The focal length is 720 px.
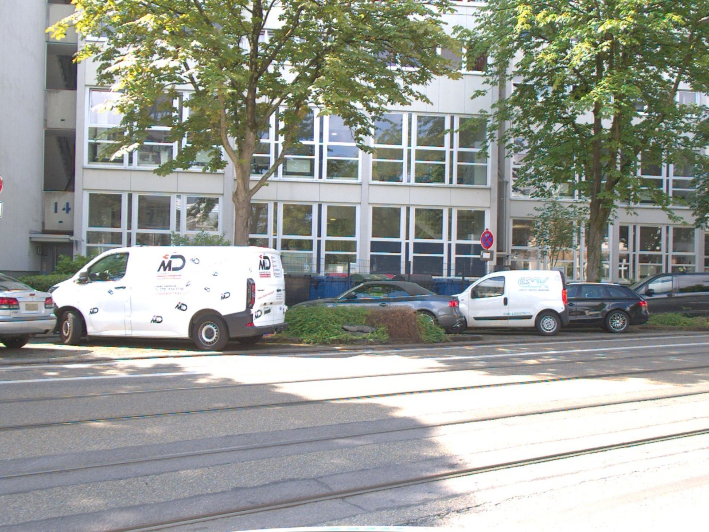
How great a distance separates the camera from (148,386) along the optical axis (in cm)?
846

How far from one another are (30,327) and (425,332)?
818 cm

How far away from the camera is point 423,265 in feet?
82.6

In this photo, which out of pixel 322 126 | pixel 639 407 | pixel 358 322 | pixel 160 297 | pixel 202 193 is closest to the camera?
pixel 639 407

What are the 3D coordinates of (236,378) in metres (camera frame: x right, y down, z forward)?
(-1.55, 1.40, 9.35)

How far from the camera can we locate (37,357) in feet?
37.6

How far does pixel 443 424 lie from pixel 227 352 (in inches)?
270

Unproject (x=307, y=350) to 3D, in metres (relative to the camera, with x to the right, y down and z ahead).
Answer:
(-0.90, 1.52, 13.57)

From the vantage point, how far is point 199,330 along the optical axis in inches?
530

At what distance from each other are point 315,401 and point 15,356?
252 inches

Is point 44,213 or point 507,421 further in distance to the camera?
point 44,213

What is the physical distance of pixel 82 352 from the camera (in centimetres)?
1223

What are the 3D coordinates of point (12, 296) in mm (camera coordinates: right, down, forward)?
(-5905, 503, 12246)

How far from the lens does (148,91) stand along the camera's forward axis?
51.0ft

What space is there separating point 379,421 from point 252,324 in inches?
267

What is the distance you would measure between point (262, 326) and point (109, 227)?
18.5m

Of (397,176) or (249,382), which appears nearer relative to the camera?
(249,382)

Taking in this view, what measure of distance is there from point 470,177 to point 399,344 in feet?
56.4

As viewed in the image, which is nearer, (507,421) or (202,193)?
(507,421)

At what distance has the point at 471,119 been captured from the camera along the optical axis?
2675cm

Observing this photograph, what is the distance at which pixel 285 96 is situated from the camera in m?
16.8

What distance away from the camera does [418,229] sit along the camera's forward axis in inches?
1353

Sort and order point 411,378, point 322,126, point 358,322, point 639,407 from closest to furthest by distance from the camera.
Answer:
point 639,407, point 411,378, point 358,322, point 322,126
